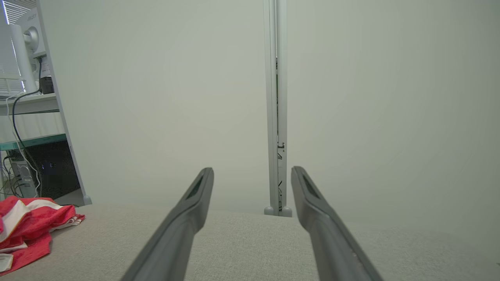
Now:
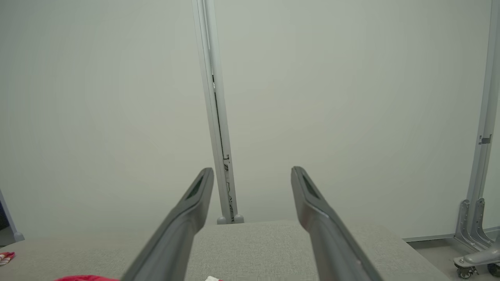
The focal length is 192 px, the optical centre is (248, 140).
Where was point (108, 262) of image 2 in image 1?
hidden
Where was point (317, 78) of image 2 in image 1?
[400, 61]
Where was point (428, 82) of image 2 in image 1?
out of view
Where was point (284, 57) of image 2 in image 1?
[360, 35]
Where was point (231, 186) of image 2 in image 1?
[282, 176]
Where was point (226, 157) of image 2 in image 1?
[281, 146]
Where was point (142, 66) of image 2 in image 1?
[203, 46]
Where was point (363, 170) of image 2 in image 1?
[446, 177]
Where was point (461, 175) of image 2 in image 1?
out of view
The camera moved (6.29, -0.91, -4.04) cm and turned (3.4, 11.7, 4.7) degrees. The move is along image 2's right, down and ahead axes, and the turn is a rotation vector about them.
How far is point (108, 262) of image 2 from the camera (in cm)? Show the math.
Same point in image 1: hidden, so can't triangulate
Depth by eye ≈ 38.8 cm
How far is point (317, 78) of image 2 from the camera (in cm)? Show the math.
Same point in image 1: (400, 61)
Lens distortion: too large to triangulate
Depth by eye ≈ 70.0 cm
